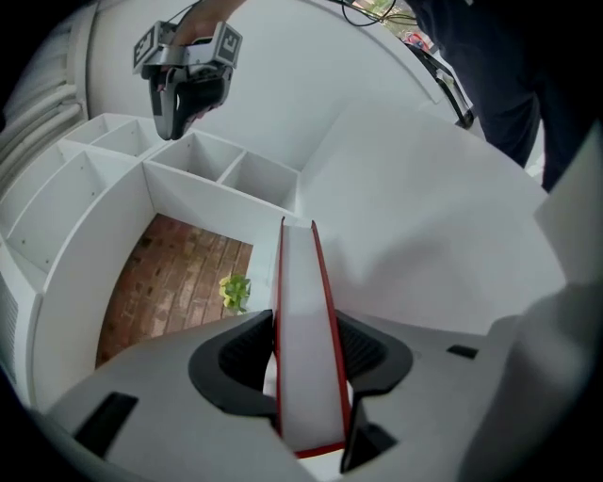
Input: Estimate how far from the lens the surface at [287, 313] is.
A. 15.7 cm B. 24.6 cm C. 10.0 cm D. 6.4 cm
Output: C
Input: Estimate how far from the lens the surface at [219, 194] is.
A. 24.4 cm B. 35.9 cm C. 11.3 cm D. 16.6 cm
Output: B
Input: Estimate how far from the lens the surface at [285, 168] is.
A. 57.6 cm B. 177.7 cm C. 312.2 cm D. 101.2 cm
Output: A
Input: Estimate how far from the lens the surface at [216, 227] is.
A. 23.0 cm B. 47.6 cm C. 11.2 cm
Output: B
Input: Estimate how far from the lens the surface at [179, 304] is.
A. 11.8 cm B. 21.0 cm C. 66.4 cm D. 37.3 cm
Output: D
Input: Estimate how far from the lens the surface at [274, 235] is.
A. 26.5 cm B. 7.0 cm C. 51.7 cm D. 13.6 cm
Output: C
